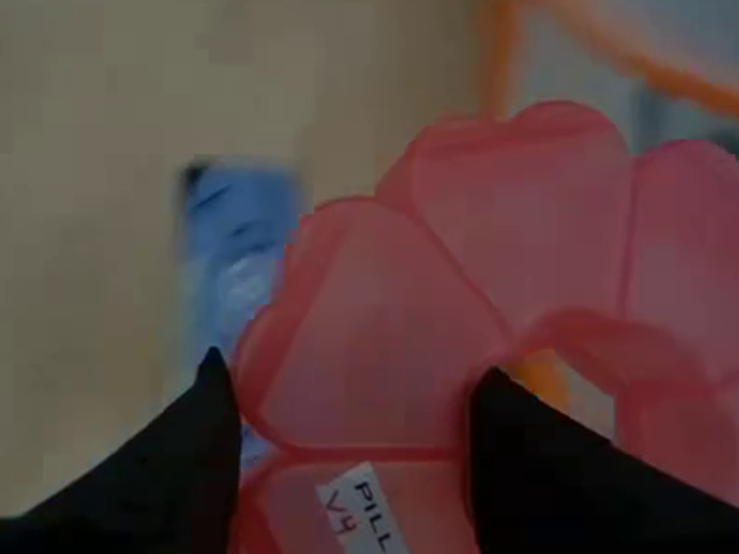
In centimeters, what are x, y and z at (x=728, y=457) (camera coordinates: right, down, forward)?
(5.9, 3.0, 11.0)

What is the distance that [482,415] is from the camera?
8.7 cm

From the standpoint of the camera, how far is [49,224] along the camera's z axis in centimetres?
19.0

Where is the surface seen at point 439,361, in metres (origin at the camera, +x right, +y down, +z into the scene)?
(0.011, 0.014, 0.100)

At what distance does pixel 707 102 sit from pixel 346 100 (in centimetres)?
13.3

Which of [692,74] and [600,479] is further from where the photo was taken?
[692,74]

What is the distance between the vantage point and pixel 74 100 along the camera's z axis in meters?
0.193

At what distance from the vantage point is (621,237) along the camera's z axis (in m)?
0.113

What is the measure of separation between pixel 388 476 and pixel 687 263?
0.217ft

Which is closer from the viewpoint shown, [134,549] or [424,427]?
[134,549]

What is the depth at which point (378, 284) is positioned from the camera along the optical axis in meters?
0.102

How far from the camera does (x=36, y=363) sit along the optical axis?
18.8cm

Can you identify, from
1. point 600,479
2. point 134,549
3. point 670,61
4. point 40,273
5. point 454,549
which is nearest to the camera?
point 134,549

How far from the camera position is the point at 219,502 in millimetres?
70

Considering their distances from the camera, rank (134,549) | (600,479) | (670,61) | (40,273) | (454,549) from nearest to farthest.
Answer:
1. (134,549)
2. (600,479)
3. (454,549)
4. (40,273)
5. (670,61)

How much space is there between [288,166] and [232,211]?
0.081 feet

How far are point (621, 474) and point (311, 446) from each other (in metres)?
0.042

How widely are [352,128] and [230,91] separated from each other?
0.044 meters

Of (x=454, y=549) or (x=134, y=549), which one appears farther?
(x=454, y=549)

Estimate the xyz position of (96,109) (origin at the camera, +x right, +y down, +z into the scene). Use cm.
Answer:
(-9.1, -5.6, 19.4)

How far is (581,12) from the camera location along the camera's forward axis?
0.231m

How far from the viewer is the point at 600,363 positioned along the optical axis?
0.111m
